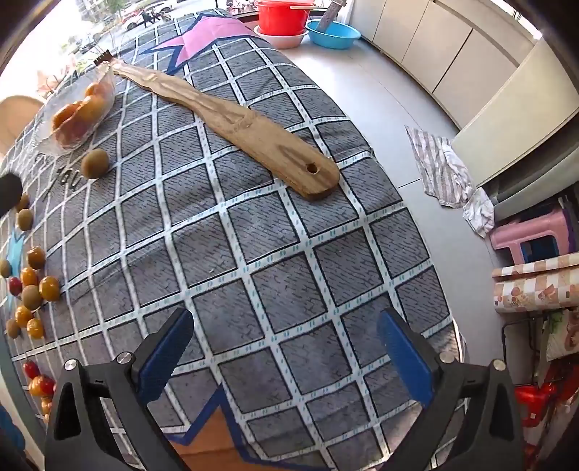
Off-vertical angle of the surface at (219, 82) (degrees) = 90
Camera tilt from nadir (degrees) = 16
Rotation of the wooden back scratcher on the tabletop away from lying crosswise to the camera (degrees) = 40
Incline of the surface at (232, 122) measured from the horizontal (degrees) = 6
